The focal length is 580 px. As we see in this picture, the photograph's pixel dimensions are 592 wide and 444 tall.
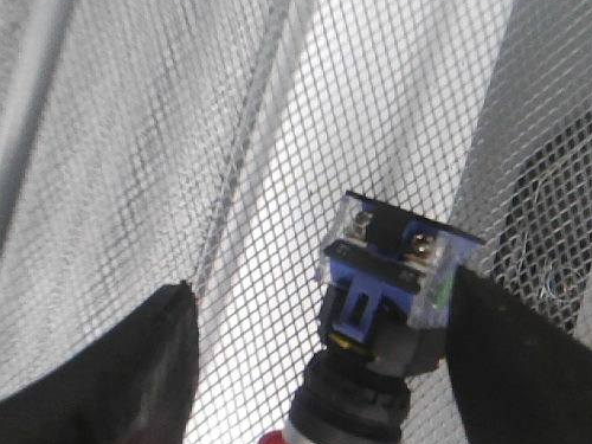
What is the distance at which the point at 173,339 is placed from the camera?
0.097 metres

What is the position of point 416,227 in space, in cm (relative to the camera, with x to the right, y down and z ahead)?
(3.4, 0.2, 16.2)

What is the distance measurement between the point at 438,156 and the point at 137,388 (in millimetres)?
200

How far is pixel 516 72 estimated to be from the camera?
25.3 centimetres

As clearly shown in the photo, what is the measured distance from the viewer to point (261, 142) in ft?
0.861

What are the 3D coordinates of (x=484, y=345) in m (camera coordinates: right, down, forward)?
(0.032, 0.020, 0.098)

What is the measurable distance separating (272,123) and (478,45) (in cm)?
9.8

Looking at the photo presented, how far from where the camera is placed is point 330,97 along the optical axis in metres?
0.259

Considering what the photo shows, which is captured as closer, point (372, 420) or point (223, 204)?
point (372, 420)

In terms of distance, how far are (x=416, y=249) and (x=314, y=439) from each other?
5.9 centimetres

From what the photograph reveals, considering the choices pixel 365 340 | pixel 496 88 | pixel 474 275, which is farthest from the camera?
pixel 496 88

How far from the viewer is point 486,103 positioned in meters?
0.254

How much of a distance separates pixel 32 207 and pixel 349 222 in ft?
0.544

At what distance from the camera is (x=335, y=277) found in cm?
16.7

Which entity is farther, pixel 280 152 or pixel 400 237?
pixel 280 152

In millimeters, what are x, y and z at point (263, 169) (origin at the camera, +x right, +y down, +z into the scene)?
(-15, -24, 263)

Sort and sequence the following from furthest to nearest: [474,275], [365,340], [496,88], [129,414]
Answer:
[496,88]
[365,340]
[474,275]
[129,414]

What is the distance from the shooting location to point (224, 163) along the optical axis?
0.867 feet

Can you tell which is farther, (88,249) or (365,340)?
(88,249)

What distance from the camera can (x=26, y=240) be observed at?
0.273 m

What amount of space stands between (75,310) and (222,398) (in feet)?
0.256

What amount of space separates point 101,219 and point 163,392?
0.189m

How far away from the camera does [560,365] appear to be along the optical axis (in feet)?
0.261
